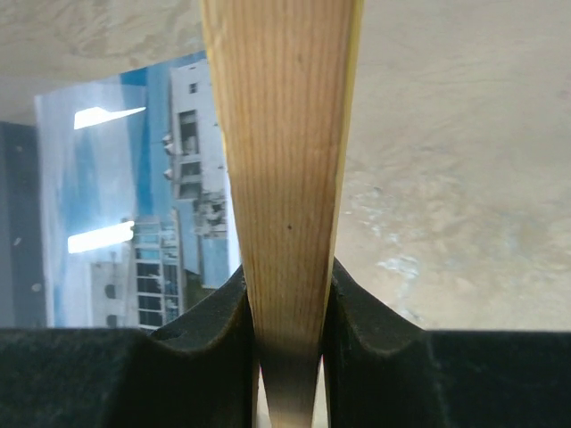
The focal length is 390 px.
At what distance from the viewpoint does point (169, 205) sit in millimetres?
404

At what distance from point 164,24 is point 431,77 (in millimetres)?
280

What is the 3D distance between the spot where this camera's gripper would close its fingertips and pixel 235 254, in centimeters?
22.6

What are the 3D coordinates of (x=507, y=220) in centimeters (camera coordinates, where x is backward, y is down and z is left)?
(-27.2, 0.5, -15.9)

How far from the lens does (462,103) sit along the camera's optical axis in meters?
0.284

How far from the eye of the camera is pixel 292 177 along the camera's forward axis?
2.72 inches

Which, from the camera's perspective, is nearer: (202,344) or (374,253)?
(202,344)

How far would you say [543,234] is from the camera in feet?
0.860

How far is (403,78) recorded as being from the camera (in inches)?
11.91

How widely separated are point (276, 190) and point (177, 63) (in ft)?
1.227

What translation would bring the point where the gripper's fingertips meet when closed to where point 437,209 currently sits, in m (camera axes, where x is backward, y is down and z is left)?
(-0.144, -0.021, -0.114)

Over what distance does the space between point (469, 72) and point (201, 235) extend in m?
0.274

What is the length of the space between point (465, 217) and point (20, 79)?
564 millimetres

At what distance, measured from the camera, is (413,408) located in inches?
1.57

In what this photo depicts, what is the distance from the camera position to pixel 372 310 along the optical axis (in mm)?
88

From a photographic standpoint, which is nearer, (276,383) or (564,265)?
(276,383)

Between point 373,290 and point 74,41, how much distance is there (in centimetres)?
45.0

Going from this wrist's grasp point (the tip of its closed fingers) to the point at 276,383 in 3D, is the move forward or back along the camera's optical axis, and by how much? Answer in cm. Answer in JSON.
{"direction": "back", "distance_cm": 3.5}

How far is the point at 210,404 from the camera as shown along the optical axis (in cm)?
6.1

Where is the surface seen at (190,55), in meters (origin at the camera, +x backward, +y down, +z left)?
(-0.390, -0.158, 0.095)

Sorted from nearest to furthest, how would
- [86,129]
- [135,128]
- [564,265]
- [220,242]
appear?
[564,265] → [220,242] → [135,128] → [86,129]

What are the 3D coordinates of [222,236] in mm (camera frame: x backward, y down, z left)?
(-375, 22, 60)

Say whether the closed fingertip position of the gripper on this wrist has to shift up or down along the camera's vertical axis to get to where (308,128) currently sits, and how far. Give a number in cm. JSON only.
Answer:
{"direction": "up", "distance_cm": 3.1}

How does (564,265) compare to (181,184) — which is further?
(181,184)

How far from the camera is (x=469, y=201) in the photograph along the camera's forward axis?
0.928ft

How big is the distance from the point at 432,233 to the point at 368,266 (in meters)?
0.057

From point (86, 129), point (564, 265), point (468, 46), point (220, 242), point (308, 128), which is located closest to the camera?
point (308, 128)
